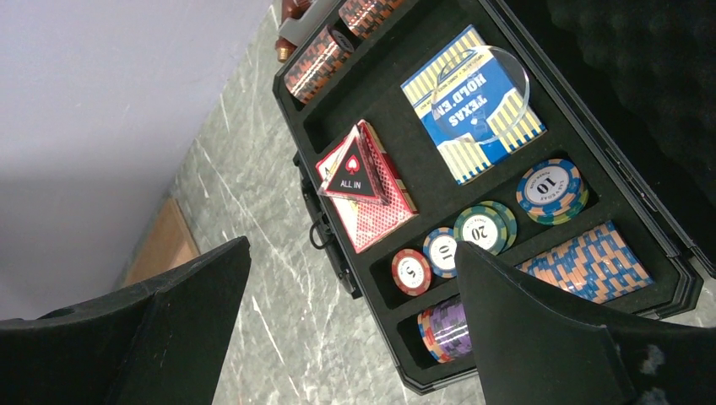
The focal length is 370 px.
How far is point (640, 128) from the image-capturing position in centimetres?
19.7

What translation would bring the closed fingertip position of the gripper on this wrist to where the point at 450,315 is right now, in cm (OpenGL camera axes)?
(6.6, -6.2, -10.6)

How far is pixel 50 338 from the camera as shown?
0.056m

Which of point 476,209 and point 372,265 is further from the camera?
point 372,265

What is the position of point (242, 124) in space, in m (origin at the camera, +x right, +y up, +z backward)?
(-0.169, 0.106, -0.508)

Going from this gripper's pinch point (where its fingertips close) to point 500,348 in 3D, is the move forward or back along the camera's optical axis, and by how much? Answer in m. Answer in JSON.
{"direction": "back", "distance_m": 0.051}

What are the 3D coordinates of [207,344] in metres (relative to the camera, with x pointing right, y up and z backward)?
(-0.048, -0.044, -0.110)

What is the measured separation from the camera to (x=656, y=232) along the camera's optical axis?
19.4cm

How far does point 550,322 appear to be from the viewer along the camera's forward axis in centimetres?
7.1

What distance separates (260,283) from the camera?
1.604ft

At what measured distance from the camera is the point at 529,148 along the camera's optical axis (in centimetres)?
23.0

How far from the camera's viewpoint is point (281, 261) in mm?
463

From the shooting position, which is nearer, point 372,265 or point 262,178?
point 372,265

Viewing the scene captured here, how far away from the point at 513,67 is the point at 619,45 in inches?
2.15

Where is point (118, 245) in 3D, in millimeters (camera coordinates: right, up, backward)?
(-479, -86, -708)

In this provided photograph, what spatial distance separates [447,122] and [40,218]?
25.21 inches

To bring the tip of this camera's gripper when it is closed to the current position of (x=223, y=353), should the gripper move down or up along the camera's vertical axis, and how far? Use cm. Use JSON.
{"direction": "down", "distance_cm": 3.3}

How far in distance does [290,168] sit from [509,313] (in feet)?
1.268

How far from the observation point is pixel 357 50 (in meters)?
0.317

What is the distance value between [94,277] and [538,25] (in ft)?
2.908

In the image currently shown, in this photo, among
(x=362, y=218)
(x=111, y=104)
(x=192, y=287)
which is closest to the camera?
(x=192, y=287)

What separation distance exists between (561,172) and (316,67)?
0.734ft

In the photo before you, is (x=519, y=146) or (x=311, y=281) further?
(x=311, y=281)

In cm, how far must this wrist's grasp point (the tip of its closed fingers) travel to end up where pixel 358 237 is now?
15.9

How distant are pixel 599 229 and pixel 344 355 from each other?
0.958ft

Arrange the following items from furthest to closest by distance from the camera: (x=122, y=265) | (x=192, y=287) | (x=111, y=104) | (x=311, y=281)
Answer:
(x=122, y=265) > (x=111, y=104) > (x=311, y=281) > (x=192, y=287)

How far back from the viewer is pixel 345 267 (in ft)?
1.159
